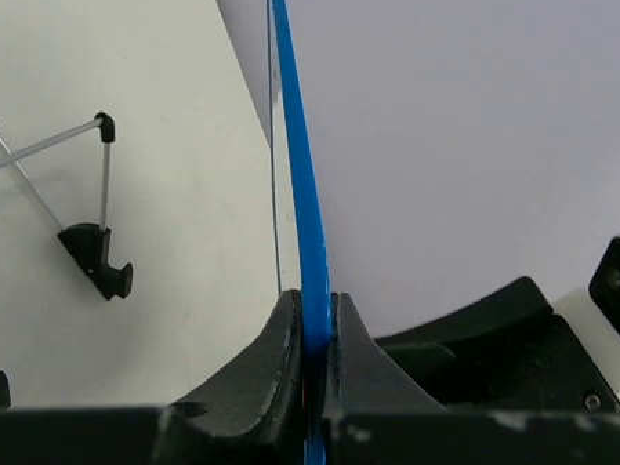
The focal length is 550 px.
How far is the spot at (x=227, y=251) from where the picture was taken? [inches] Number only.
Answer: 26.3
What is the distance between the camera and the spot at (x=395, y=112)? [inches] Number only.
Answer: 32.9
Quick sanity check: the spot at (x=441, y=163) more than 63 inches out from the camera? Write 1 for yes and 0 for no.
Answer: 0
